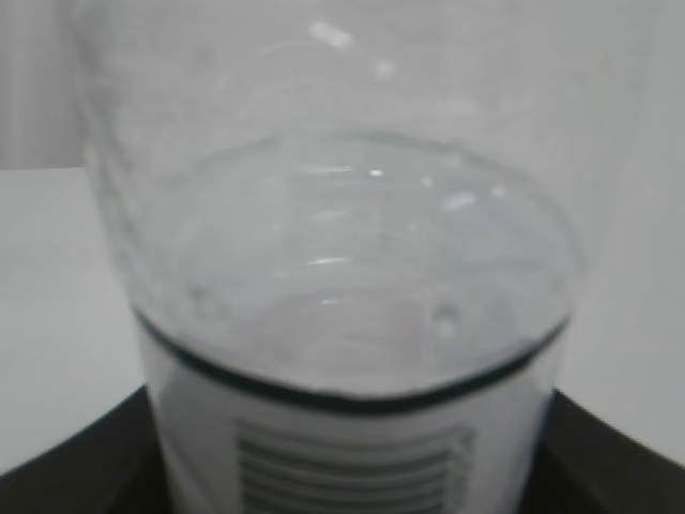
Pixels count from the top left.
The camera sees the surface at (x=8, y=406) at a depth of 43.0 centimeters.
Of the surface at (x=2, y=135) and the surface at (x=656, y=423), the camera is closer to the surface at (x=656, y=423).
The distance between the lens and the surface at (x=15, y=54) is 68.5 centimeters.
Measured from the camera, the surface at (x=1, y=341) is 49.2 centimeters away.
